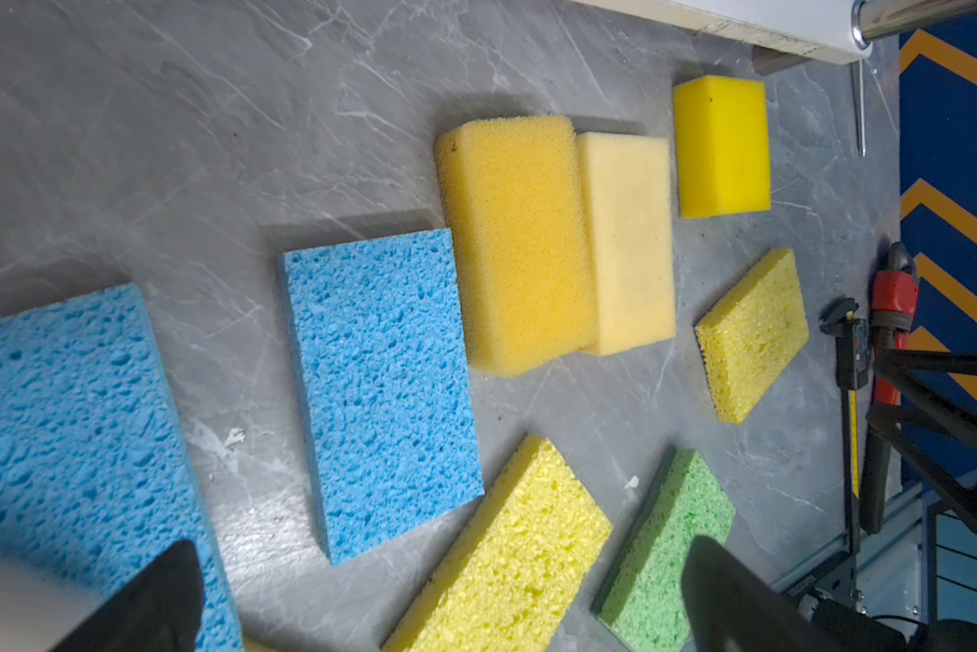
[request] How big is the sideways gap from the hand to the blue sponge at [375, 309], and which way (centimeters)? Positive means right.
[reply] -3
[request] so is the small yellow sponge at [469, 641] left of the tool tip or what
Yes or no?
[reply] No
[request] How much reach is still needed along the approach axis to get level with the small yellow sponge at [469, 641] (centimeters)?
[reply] 8
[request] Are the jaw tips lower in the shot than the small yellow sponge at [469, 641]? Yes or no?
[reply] No
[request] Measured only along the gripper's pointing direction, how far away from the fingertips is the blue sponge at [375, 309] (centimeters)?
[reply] 12
